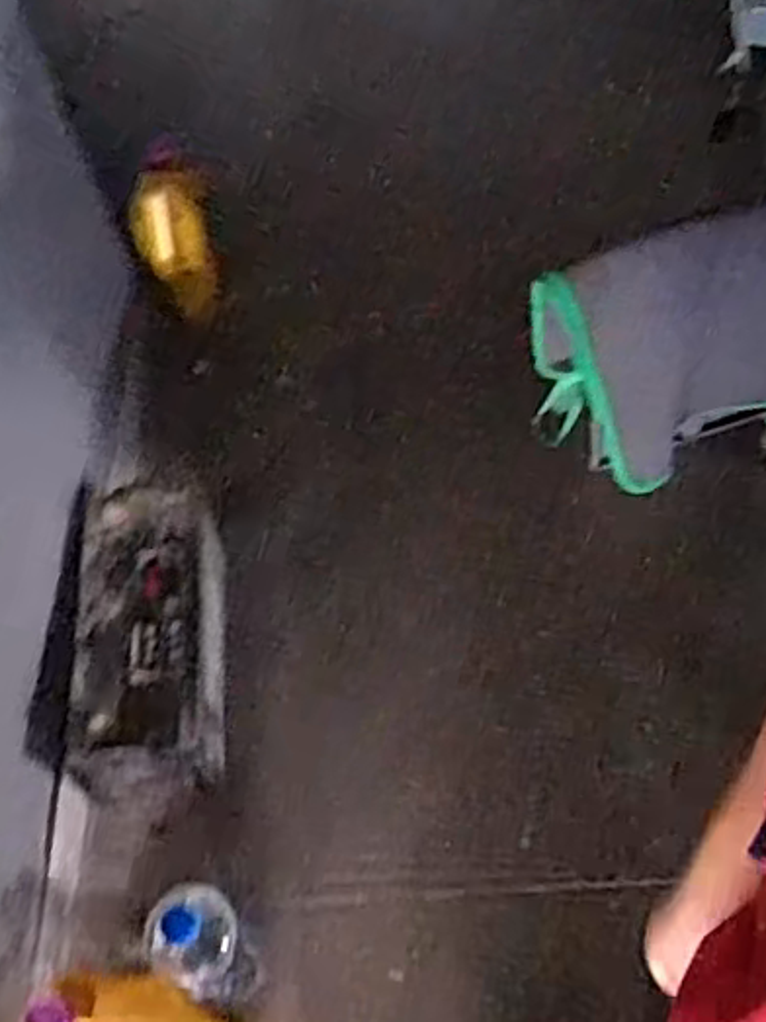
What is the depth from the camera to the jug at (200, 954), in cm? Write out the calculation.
Edges: (153, 905), (260, 983)
Real span across the view ≈ 16.0 cm
Span in the image = √((260 - 153)² + (983 - 905)²) = 132 px
Focal length ≈ 1100 px
Depth = focal length × real span / span in the image = 1100 × 16.0 / 132 = 133.3 cm
